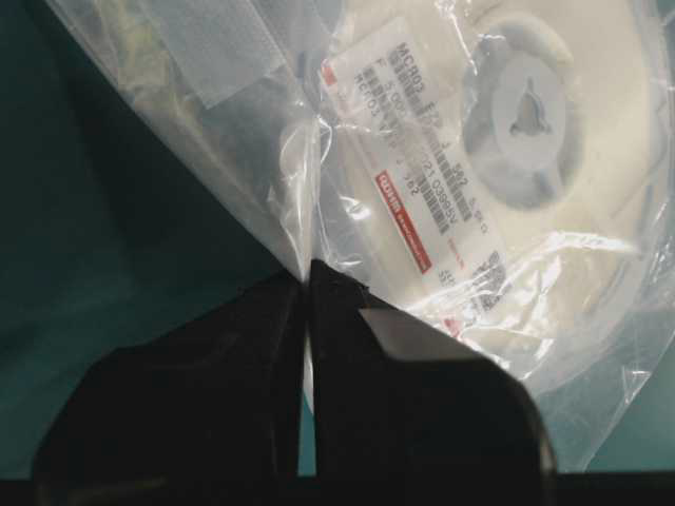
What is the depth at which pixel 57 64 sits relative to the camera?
0.415 ft

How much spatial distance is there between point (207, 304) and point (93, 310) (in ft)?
0.076

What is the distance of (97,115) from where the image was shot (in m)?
0.127

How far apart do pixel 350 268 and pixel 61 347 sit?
0.074 m

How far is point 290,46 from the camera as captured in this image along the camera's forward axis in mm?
161

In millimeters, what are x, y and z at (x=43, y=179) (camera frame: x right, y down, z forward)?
(-51, -13, 122)

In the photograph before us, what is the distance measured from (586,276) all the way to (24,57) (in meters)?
0.174

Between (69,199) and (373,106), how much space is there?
0.081 m

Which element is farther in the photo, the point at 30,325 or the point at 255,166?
the point at 255,166

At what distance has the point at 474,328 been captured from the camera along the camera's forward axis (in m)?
0.191

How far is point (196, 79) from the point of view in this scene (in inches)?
5.99

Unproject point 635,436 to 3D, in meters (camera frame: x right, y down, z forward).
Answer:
(0.121, 0.073, 0.260)

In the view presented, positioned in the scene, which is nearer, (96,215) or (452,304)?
(96,215)

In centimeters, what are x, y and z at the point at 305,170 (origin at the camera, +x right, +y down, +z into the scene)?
(-0.5, -1.9, 16.2)

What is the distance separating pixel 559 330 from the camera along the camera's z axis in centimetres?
21.1

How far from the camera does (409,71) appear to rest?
0.174 meters

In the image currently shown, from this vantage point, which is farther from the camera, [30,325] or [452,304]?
[452,304]

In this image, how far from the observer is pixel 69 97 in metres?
0.122

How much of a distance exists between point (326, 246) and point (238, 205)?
0.025 m

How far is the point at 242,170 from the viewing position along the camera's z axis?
159 mm

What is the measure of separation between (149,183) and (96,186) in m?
0.010

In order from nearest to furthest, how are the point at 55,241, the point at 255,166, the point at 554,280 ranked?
the point at 55,241 < the point at 255,166 < the point at 554,280

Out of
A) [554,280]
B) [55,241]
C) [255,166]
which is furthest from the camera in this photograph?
[554,280]
